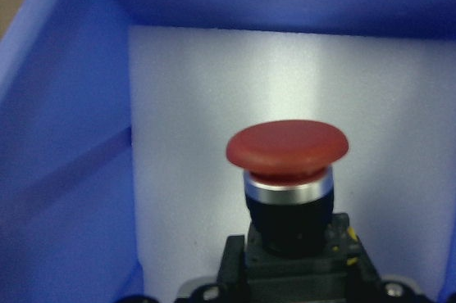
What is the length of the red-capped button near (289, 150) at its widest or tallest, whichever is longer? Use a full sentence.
The longest side of the red-capped button near (289, 150) is approximately 46 millimetres.
